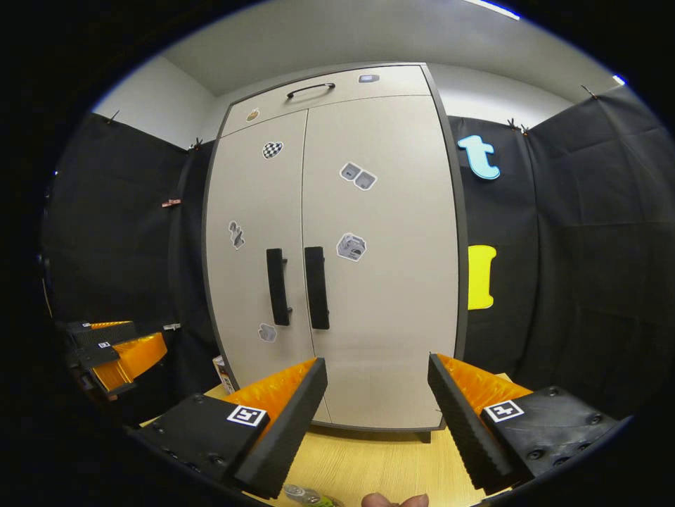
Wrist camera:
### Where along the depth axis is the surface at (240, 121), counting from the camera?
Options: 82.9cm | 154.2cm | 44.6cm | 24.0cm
44.6cm

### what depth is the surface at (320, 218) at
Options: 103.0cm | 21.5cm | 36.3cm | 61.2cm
36.3cm

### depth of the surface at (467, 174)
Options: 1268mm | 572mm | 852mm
852mm

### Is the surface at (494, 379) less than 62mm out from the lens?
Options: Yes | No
No

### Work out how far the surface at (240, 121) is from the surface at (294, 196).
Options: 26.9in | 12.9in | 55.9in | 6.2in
12.9in

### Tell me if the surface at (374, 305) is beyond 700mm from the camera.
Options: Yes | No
No

